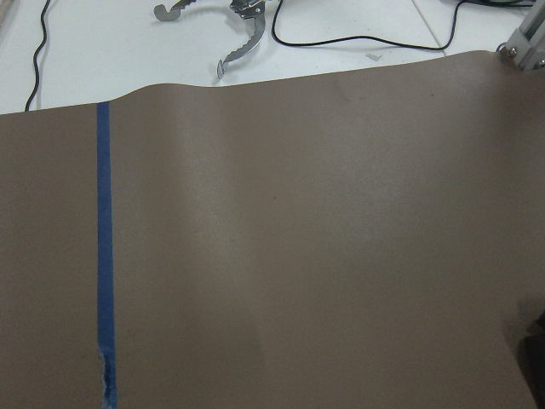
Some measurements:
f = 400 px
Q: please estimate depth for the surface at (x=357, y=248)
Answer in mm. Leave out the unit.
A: 275
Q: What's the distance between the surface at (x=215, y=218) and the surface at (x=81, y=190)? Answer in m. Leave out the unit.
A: 0.101
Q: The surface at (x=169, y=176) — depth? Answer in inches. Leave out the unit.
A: 11.7
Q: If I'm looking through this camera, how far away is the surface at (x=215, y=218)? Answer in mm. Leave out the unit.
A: 282
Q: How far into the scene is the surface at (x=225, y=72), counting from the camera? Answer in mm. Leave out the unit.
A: 497
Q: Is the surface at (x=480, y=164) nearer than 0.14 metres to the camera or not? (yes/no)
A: No.
